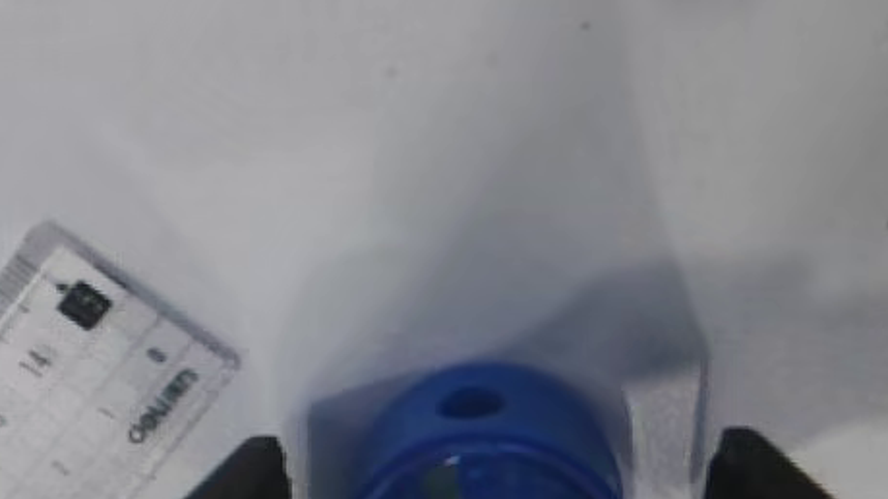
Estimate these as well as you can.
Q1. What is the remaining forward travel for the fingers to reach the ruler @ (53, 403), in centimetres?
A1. Approx. 0.7 centimetres.

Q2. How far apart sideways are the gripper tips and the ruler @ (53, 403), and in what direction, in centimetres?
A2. That's 5.7 centimetres to the left.

